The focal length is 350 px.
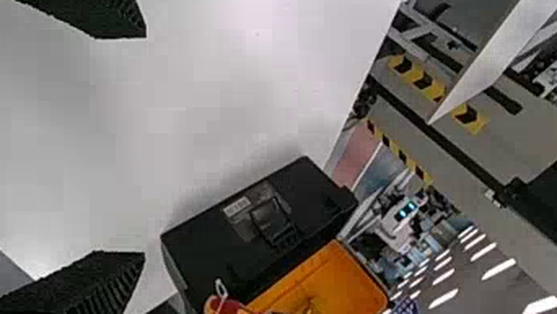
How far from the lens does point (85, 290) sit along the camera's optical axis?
6.21 inches

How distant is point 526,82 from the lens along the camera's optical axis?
2.334 meters

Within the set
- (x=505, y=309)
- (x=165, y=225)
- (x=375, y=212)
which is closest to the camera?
(x=165, y=225)

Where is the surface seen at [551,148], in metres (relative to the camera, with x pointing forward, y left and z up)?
(2.350, -1.832, 0.055)

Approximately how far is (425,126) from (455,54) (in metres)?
1.448

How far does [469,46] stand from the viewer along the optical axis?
2.151m

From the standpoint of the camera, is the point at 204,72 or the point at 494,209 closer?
the point at 204,72

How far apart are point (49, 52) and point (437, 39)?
9.883 feet

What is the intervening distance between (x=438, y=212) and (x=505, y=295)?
13.354 ft

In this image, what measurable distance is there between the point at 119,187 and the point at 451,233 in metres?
10.123

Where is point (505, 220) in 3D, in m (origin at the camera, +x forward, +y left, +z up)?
(2.458, -1.582, -0.442)

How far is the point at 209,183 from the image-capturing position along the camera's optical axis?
56.4cm

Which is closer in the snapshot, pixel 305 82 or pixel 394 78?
pixel 305 82

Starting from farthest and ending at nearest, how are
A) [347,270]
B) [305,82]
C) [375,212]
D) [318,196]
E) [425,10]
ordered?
[375,212], [425,10], [347,270], [318,196], [305,82]

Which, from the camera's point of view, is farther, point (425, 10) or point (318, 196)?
point (425, 10)

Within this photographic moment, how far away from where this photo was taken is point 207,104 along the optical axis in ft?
1.384

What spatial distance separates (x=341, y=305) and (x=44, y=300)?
0.714m

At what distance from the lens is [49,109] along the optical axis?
0.294 metres

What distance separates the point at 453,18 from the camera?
9.020ft

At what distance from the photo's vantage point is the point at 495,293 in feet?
18.394

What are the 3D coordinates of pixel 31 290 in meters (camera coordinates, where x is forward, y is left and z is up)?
(0.154, 0.107, -0.058)

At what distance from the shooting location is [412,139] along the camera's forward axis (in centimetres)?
276.6

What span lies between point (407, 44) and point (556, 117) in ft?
5.648
